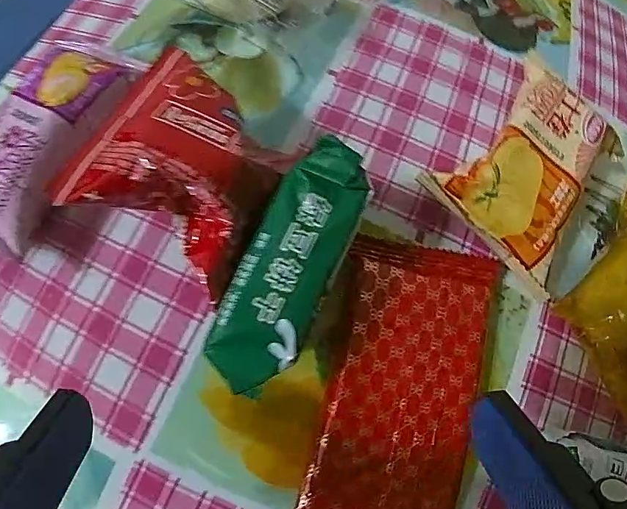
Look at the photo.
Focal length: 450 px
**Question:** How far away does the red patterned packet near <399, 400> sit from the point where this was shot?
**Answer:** 14.7 centimetres

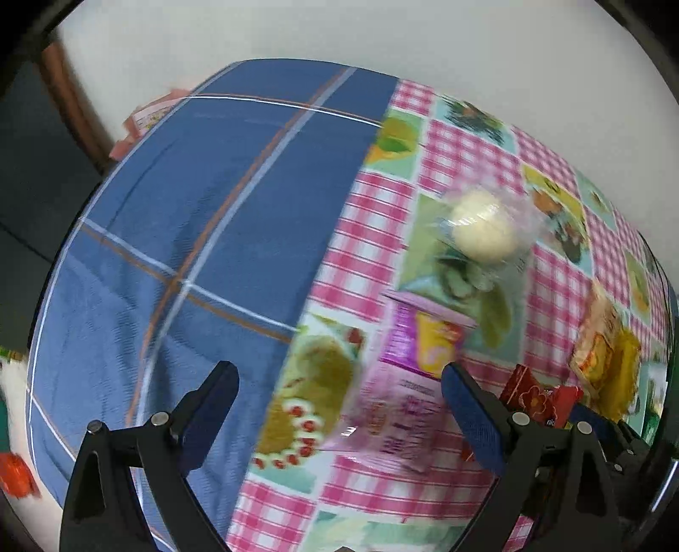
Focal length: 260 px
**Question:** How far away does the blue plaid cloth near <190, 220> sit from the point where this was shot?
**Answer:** 18.1 centimetres

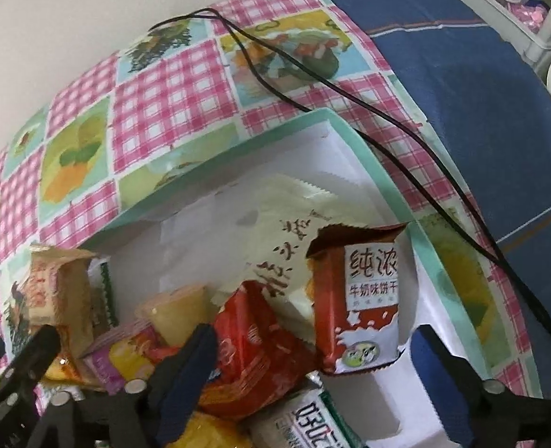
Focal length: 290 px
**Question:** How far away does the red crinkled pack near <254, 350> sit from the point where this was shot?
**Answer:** 12.8 centimetres

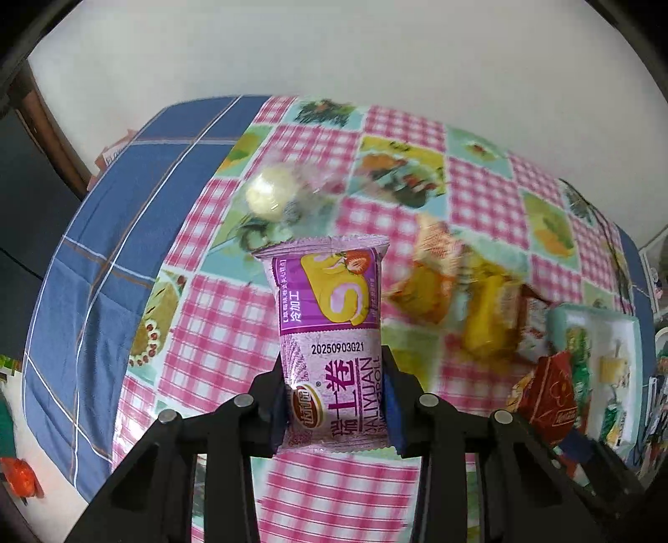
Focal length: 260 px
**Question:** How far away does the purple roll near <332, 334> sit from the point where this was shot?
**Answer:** 9.3 centimetres

